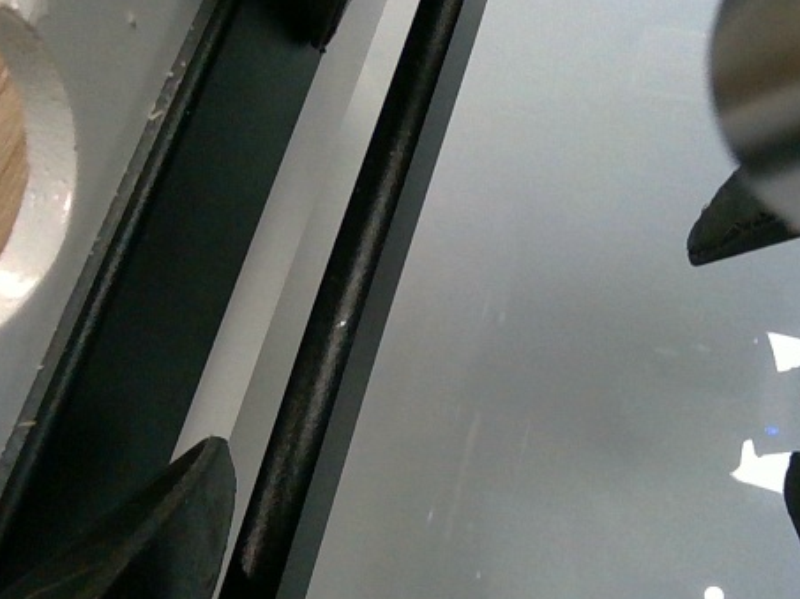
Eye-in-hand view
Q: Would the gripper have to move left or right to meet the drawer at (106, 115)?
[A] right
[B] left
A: [B] left
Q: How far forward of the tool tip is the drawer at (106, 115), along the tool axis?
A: 12 mm.
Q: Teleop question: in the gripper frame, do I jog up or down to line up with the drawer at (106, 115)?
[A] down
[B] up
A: [B] up
